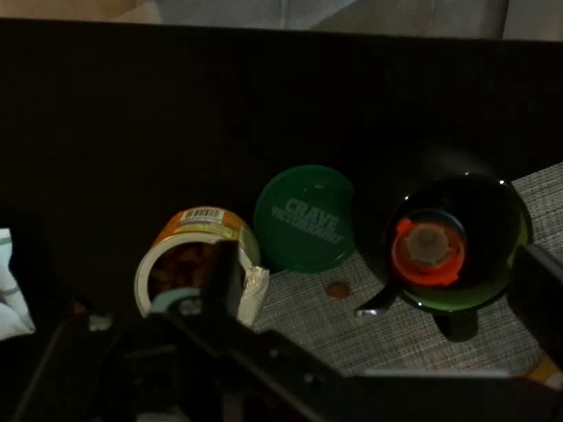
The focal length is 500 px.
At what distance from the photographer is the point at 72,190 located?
0.396 m

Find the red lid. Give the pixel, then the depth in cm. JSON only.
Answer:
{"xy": [428, 254], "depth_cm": 28.4}

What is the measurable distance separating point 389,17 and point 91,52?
0.873 meters

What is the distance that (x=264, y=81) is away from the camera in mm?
372

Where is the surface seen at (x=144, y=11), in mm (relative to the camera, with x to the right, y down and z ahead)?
(-290, -423, 1062)

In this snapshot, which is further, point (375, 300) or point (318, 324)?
point (318, 324)

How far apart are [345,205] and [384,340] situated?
0.136 meters

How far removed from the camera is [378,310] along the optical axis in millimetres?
264

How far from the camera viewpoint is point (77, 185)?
39.5cm

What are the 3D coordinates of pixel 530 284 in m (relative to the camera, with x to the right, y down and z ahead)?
(0.073, 0.021, 0.148)

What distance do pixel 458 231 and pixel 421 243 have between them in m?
0.021

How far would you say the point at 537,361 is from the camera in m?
0.458

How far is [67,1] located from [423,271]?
3.419 ft

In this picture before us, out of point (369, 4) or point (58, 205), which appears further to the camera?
point (369, 4)

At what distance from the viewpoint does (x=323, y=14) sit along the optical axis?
1084 mm

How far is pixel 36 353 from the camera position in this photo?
0.438 meters

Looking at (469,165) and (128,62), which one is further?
(128,62)

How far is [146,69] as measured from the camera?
1.209 ft
